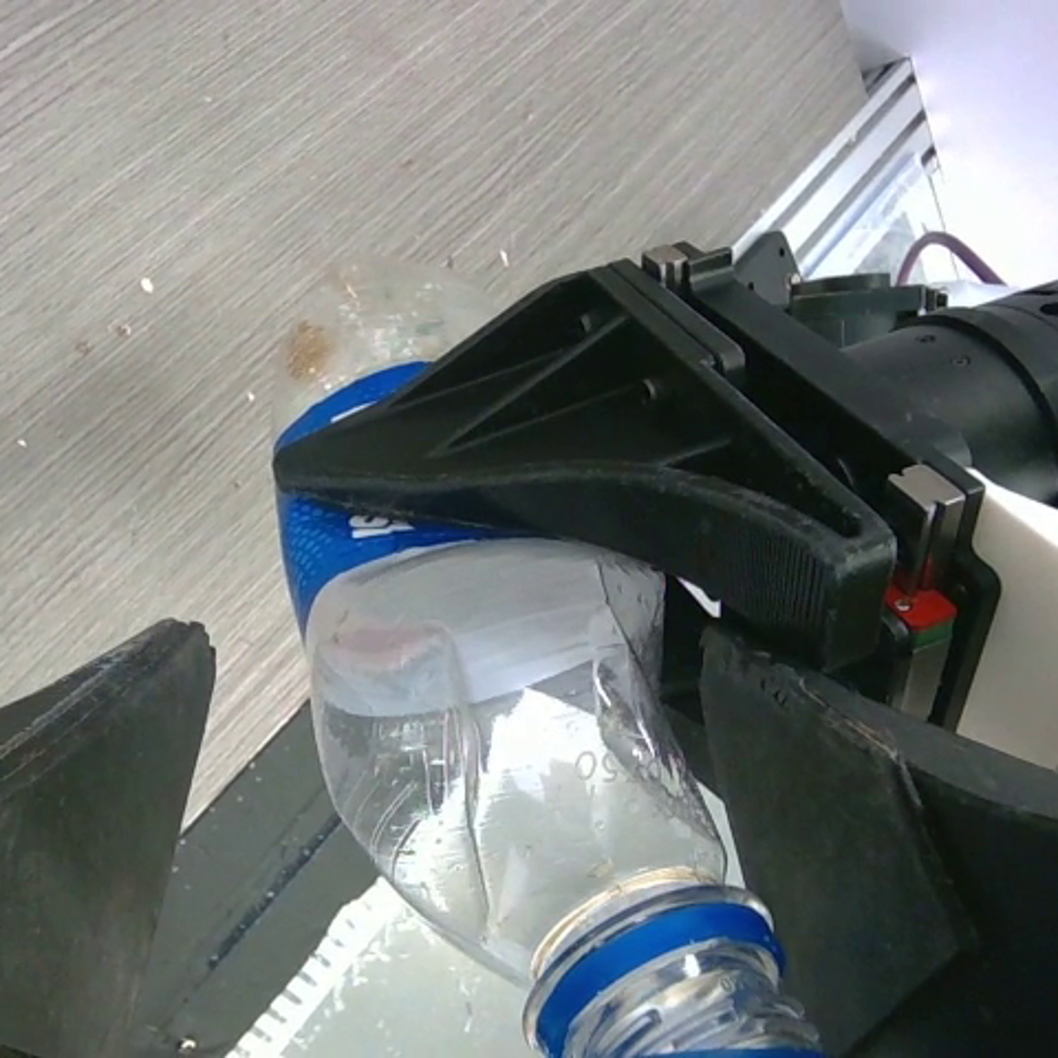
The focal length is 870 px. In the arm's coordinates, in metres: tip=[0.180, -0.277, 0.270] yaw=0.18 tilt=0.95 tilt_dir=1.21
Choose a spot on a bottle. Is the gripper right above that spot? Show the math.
Bottle: at (505, 770)
Going straight down, the gripper lands at: (456, 639)
Gap right in the image ~ -0.014 m (measured parallel to the ground, though from here the point appears right of the landing spot)
Gap up in the image ~ -0.011 m
Image right, in the arm's axes = (cos(yaw), sin(yaw)) = (cos(0.18), sin(0.18)) = (0.984, 0.179)
Image up, in the arm's axes = (-sin(yaw), cos(yaw)) = (-0.179, 0.984)
Move = gap right * image right + gap up * image up = -0.014 * (0.984, 0.179) + (-0.011) * (-0.179, 0.984) = (-0.012, -0.013) m
Goal = tip + move = (0.180, -0.277) + (-0.012, -0.013) = (0.168, -0.290) m
Distance to move = sqrt((-0.012)**2 + (-0.013)**2) = 0.018 m
Lined up (within 0.02 m)? 0.018 < 0.02, so yes
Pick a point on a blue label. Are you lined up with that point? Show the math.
Blue label: at (329, 541)
Going straight down, the gripper lands at: (456, 639)
Gap right in the image ~ -0.009 m
Gap up in the image ~ 0.015 m
Image right, in the arm's axes = (cos(yaw), sin(yaw)) = (cos(0.18), sin(0.18)) = (0.984, 0.179)
Image up, in the arm's axes = (-sin(yaw), cos(yaw)) = (-0.179, 0.984)
Move = gap right * image right + gap up * image up = -0.009 * (0.984, 0.179) + 0.015 * (-0.179, 0.984) = (-0.012, 0.013) m
Goal = tip + move = (0.180, -0.277) + (-0.012, 0.013) = (0.168, -0.264) m
Distance to move = sqrt((-0.012)**2 + 0.013**2) = 0.018 m
Lined up (within 0.02 m)? 0.018 < 0.02, so yes
